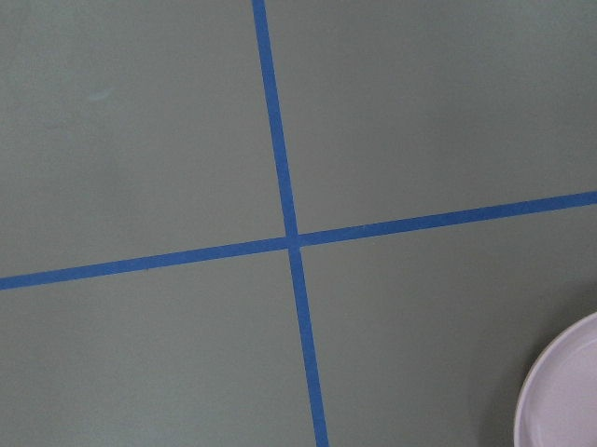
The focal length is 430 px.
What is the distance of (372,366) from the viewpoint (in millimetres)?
351

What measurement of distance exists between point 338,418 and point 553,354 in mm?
175

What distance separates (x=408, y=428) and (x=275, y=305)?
146mm

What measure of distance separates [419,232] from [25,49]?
363 mm

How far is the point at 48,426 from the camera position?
0.366 m

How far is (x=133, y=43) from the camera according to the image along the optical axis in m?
0.360

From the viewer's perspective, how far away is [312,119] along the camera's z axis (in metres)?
0.353

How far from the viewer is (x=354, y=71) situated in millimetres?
350

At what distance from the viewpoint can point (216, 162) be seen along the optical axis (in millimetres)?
357

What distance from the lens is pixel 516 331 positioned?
345 mm

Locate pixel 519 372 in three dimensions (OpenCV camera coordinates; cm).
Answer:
(17.6, 11.8, 34.5)

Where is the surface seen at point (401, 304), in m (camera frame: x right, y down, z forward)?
(0.083, 0.064, 0.350)

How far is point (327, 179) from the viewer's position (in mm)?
352

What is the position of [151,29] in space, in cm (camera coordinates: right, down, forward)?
(-12.2, -16.3, 35.9)

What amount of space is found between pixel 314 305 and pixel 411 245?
0.304 ft

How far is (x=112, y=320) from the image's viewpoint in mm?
362

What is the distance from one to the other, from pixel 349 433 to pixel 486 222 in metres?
0.204

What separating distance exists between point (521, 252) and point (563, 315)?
60 millimetres
